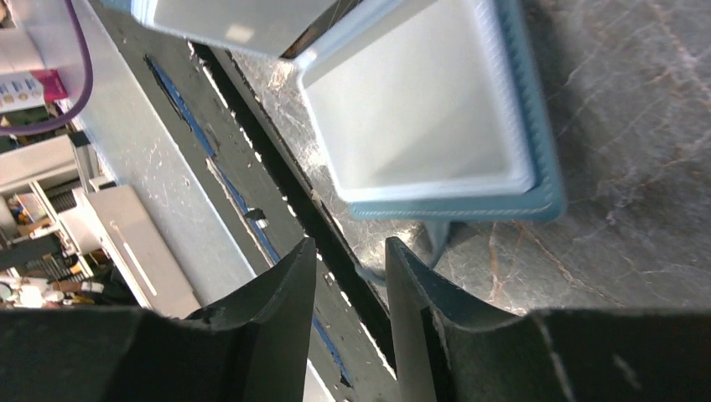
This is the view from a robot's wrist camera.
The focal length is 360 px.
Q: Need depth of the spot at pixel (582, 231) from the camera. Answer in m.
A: 0.112 m
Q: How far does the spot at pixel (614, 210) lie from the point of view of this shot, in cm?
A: 10.3 cm
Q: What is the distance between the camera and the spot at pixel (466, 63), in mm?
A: 104 mm
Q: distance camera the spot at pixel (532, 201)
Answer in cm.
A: 10.6 cm
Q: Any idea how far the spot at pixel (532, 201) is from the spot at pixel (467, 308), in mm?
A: 47 mm
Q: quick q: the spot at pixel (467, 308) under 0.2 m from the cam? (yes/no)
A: Yes
